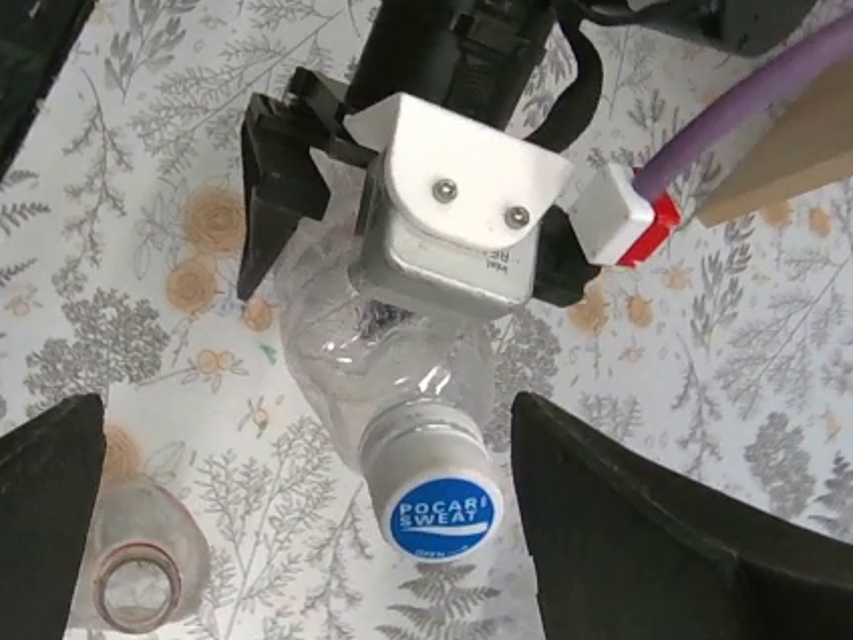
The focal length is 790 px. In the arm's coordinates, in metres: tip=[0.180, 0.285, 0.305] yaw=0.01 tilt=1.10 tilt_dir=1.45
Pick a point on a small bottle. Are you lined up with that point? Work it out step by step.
Small bottle: at (143, 570)
Spot straight below the gripper: (176, 458)
Gap right in the picture: about -0.021 m
Gap up in the picture: about -0.042 m
Picture right, in the arm's axes = (cos(yaw), sin(yaw)) = (cos(0.01), sin(0.01)) = (1.000, 0.010)
Picture up, in the arm's axes = (-sin(yaw), cos(yaw)) = (-0.010, 1.000)
Move = gap right * picture right + gap up * picture up = -0.021 * (1.000, 0.010) + (-0.042) * (-0.010, 1.000) = (-0.021, -0.042) m
New position = tip + move = (0.180, 0.285) + (-0.021, -0.042) = (0.159, 0.243) m
Distance to move = sqrt((-0.021)^2 + (-0.042)^2) = 0.047 m
Lined up (within 0.02 m)? 0.047 >= 0.02, so no
